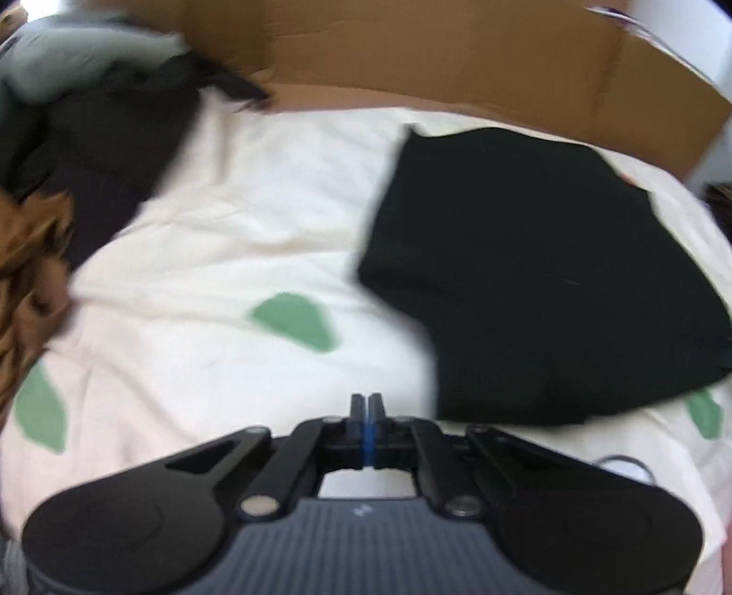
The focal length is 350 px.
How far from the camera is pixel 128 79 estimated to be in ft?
0.80

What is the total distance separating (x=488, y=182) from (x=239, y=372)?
0.758 feet

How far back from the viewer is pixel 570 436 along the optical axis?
0.17 metres

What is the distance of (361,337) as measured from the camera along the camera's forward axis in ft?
0.67

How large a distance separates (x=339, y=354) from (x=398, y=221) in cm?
10.8

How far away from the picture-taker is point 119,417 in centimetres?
15.4

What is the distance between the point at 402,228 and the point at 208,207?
0.15 metres

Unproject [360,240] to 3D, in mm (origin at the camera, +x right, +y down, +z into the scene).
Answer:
(-4, -40, 243)

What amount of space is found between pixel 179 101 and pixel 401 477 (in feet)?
1.23

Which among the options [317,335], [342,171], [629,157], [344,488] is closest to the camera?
[344,488]

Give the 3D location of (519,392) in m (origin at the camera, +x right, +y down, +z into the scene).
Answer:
(0.090, 0.054, 0.182)

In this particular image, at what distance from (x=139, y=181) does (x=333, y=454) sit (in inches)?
10.90

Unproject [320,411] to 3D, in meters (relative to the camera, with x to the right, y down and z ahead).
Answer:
(-0.024, 0.060, 0.177)

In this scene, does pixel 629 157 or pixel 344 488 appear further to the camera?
pixel 629 157

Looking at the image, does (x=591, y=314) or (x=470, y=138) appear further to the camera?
(x=470, y=138)

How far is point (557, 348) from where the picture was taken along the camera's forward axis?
197 millimetres

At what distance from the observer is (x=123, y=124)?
234 millimetres

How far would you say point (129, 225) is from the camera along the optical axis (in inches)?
8.95

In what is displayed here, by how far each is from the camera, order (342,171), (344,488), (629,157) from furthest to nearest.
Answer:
(629,157) > (342,171) > (344,488)

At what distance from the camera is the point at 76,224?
202 millimetres

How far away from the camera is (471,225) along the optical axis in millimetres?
240

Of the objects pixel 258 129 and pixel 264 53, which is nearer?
pixel 258 129

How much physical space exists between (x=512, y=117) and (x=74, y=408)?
22.94 inches
